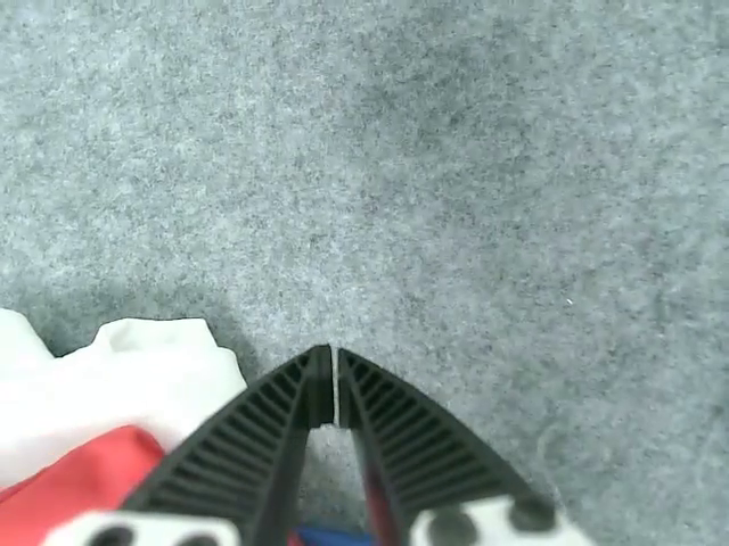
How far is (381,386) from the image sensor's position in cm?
11.4

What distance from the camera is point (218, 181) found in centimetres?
23.3

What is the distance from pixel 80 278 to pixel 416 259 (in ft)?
0.513

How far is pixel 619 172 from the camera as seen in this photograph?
0.221m

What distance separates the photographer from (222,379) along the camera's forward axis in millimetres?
213

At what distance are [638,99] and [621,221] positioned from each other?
0.051m

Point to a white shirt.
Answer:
[127,377]

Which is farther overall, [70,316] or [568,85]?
[70,316]

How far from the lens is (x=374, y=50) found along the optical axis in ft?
0.732

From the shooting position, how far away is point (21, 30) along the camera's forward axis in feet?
0.762

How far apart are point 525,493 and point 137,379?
15.8 cm

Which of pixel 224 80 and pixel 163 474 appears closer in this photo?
pixel 163 474

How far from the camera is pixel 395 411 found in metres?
0.105

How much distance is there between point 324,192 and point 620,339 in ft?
0.479

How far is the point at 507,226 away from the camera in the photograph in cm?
22.6

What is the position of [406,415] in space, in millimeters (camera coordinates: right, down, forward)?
(9, 29, 103)

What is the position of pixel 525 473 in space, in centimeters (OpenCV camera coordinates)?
(7.5, 9.2, 23.6)
